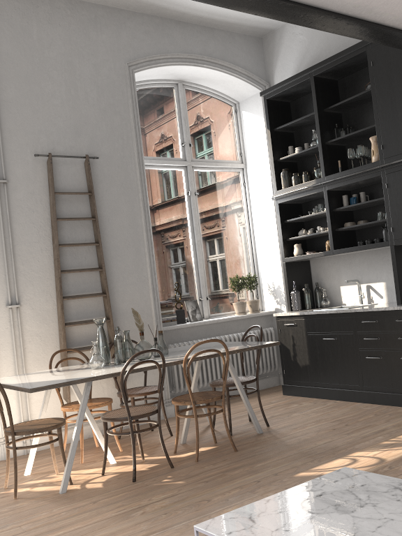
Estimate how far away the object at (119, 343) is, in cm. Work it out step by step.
Edge pixels: (118, 326), (119, 364)
Real size ≈ 31.1 cm
Apparent size = √((119 − 118)² + (364 − 326)²) = 38 px
Focal length ≈ 620 px
Distance = focal length × real size ÷ apparent size = 620 × 31.1 ÷ 38 = 507.4 cm
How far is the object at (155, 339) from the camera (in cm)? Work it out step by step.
Edge pixels: (148, 324), (154, 348)
Real size ≈ 21.5 cm
Apparent size = √((154 − 148)² + (348 − 324)²) = 25 px
Distance = focal length × real size ÷ apparent size = 620 × 21.5 ÷ 25 = 533.2 cm
